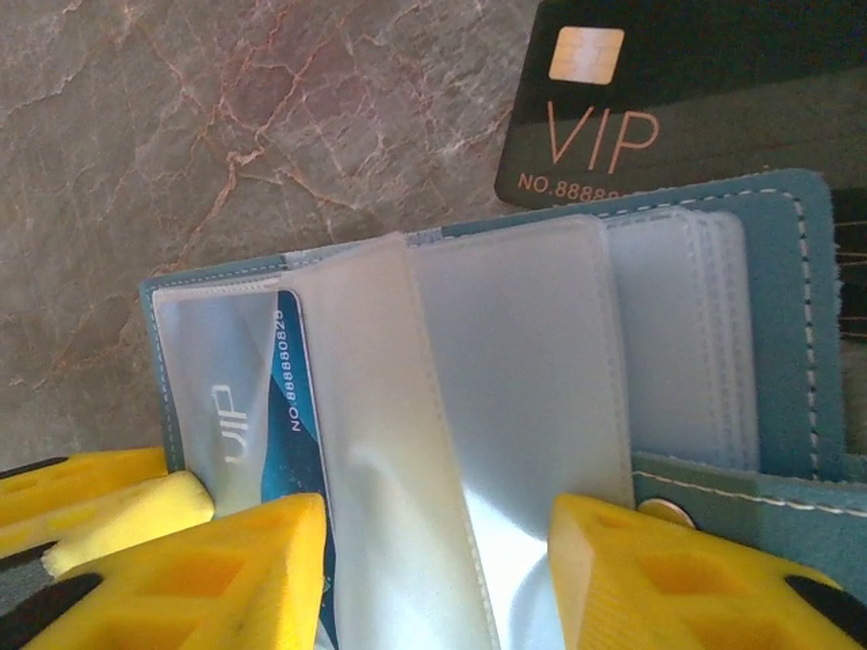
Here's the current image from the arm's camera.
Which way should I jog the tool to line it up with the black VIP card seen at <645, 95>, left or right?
In the photo, the black VIP card seen at <645, 95> is found to the right of the gripper.
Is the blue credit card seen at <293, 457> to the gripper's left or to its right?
The blue credit card seen at <293, 457> lies to the gripper's left.
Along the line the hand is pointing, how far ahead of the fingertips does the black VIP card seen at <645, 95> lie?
The forward distance from the fingertips along the approach axis to the black VIP card seen at <645, 95> is 23 millimetres.
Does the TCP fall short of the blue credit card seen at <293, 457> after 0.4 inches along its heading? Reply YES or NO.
YES.
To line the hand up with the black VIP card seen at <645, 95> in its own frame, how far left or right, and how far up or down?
Aligning the claw with the black VIP card seen at <645, 95> in the gripper frame takes 33 millimetres to the right and 68 millimetres up.
